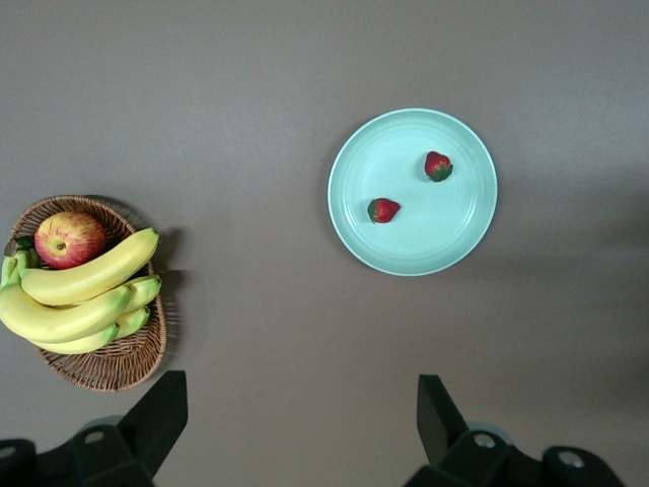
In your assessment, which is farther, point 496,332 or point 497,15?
point 496,332

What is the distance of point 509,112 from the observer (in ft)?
1.514

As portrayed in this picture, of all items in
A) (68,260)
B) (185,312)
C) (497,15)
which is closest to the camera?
(497,15)

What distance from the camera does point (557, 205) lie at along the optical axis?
47.8 cm

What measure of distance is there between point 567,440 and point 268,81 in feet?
2.056

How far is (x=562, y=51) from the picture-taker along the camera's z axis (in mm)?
443

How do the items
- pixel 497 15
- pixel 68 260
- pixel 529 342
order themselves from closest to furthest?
pixel 497 15, pixel 68 260, pixel 529 342

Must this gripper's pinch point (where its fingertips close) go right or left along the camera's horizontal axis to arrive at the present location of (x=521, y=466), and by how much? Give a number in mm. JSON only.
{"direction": "right", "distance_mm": 61}

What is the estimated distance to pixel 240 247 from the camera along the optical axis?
0.527 m

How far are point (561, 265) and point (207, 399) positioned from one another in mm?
524

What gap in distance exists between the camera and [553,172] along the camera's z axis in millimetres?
471

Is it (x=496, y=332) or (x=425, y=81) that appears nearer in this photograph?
(x=425, y=81)

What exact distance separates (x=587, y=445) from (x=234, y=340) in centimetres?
51.4

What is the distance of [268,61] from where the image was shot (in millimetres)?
473

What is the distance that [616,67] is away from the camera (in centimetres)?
44.2

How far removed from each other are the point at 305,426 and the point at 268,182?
358 mm

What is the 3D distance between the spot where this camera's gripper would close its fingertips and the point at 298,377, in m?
0.416

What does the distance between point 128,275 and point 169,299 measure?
0.092 metres

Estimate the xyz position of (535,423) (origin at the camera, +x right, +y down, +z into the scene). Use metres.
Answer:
(0.290, 0.244, 0.542)

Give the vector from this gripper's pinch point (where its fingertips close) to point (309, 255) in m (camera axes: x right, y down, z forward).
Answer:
(-0.013, -0.053, 0.356)

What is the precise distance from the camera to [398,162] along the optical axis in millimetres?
477

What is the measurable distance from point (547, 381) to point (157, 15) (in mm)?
687

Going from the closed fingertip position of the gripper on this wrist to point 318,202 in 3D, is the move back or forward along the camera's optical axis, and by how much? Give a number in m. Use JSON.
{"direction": "forward", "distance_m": 0.340}

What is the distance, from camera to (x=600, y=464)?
9.5cm

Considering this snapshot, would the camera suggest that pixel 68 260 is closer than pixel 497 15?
No

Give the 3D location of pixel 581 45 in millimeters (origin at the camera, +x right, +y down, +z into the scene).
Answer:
(287, -229, 440)

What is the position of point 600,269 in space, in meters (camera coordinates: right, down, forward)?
(0.344, 0.027, 0.490)
